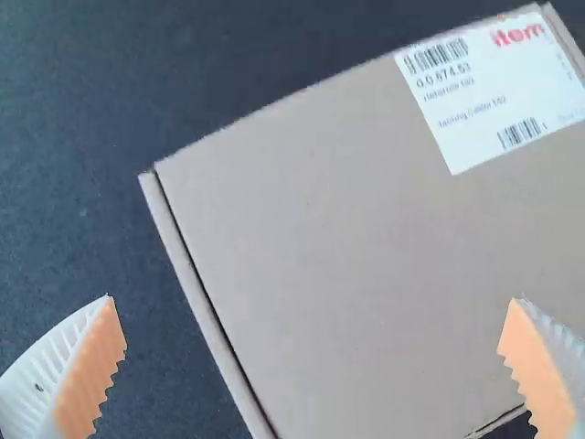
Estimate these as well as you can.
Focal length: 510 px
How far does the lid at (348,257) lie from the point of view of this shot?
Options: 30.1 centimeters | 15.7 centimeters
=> 15.7 centimeters
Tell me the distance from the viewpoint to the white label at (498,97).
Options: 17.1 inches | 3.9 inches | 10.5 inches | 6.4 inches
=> 6.4 inches
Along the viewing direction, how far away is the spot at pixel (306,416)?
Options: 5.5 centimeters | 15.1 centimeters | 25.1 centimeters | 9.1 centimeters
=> 15.1 centimeters
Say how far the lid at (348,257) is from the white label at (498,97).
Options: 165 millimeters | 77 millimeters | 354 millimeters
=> 77 millimeters
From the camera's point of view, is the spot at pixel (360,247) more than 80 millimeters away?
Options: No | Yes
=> Yes
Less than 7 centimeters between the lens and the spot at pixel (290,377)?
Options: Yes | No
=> No
